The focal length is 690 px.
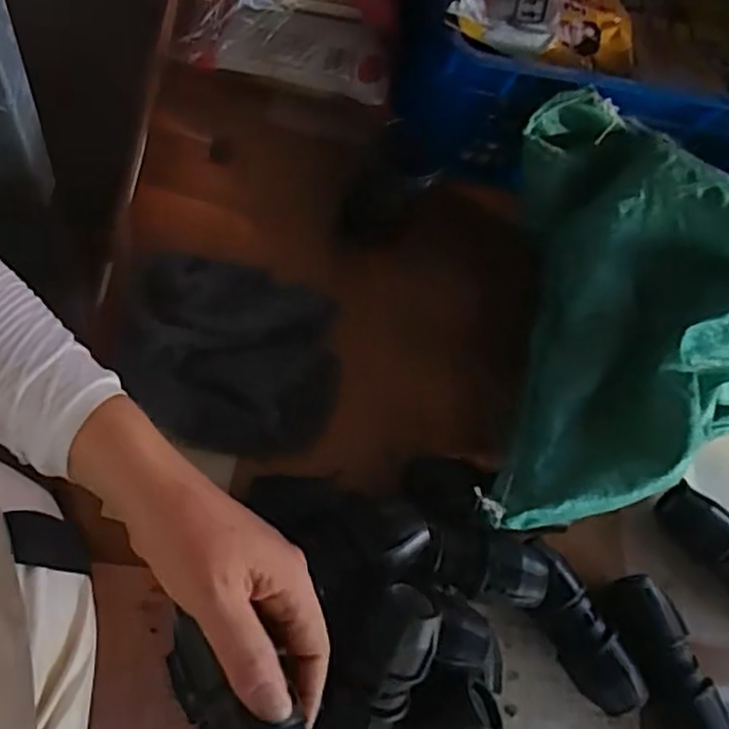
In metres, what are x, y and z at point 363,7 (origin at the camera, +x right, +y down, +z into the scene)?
(-0.003, -0.340, 0.620)

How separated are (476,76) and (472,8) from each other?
0.205 feet

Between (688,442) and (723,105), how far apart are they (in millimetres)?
274

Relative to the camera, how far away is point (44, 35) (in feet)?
3.498

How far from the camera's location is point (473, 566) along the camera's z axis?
503 millimetres

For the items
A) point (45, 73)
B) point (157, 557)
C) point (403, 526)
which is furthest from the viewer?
point (45, 73)

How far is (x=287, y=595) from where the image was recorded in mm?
332

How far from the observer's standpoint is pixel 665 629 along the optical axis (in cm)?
56.5

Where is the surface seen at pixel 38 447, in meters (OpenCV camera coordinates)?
(-0.166, 0.041, 0.331)

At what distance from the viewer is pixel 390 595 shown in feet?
1.436

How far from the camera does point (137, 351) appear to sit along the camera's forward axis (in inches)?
20.87

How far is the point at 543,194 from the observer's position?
2.009ft

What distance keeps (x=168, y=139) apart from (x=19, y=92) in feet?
0.578

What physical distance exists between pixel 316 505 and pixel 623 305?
0.933ft

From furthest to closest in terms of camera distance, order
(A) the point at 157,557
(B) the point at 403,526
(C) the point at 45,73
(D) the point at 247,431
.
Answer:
(C) the point at 45,73 → (D) the point at 247,431 → (B) the point at 403,526 → (A) the point at 157,557

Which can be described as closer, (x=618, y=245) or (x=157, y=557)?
(x=157, y=557)

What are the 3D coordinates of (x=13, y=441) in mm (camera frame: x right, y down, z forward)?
(-180, 39, 332)

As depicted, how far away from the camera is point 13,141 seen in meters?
0.520

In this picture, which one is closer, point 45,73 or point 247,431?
point 247,431

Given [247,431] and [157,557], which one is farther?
[247,431]

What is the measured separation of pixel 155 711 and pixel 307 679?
0.229 m

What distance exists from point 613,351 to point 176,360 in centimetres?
33.4

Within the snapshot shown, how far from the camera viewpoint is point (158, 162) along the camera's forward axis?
2.100ft
